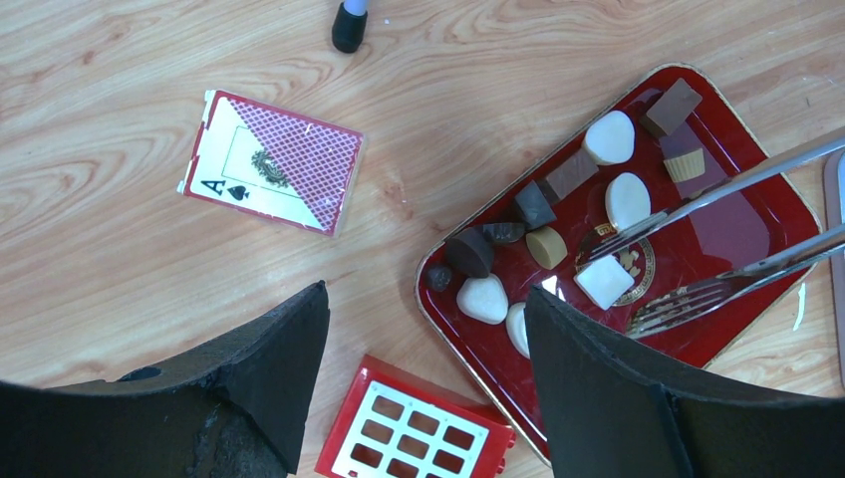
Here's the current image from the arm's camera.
Input: To reach the red tray at (761, 219), which way would the playing card need to slide across the image, right or left?
Output: right
Input: would the gripper's fingertips end up short of the red tray at (761, 219) after going 20 cm forward?
Output: nope
